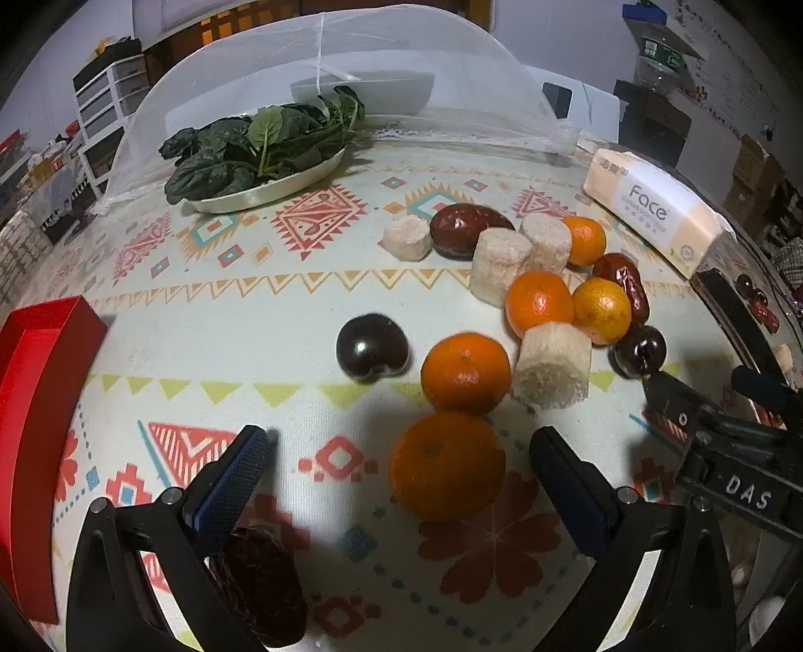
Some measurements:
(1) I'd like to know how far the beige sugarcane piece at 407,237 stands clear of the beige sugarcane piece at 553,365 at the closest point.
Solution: 78 millimeters
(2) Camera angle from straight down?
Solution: 38°
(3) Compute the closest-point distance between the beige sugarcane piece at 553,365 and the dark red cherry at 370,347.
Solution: 41 millimeters
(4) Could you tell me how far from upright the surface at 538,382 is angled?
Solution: 1°
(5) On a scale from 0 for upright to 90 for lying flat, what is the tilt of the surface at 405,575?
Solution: 90°
